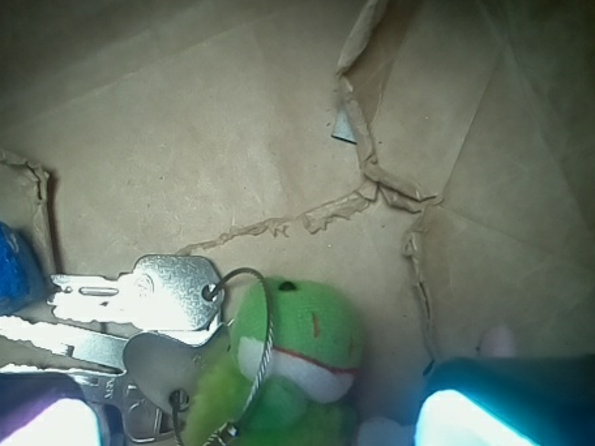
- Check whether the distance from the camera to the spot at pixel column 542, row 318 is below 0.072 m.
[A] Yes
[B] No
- [B]
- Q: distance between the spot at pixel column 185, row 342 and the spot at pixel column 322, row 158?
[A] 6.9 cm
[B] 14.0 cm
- [A]
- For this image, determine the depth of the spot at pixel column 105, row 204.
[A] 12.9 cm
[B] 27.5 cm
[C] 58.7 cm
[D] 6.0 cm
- [A]
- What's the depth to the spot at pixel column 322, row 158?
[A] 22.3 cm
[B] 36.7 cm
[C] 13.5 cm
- [C]
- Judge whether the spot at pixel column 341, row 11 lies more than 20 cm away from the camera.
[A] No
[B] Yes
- [A]
